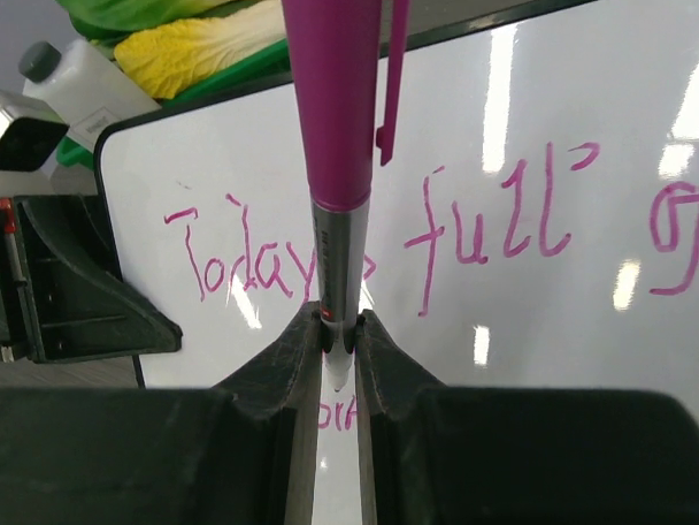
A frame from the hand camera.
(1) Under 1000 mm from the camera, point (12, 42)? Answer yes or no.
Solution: yes
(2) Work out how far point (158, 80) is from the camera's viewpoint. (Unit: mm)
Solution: 450 mm
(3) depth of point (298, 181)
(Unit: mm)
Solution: 220 mm
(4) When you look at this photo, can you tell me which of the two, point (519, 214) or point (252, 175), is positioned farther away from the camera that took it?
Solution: point (252, 175)
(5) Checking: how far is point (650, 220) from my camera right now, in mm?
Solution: 159 mm
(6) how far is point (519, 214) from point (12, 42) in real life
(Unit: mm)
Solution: 772 mm
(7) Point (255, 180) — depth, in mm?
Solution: 230 mm
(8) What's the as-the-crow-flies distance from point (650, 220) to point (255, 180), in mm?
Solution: 172 mm
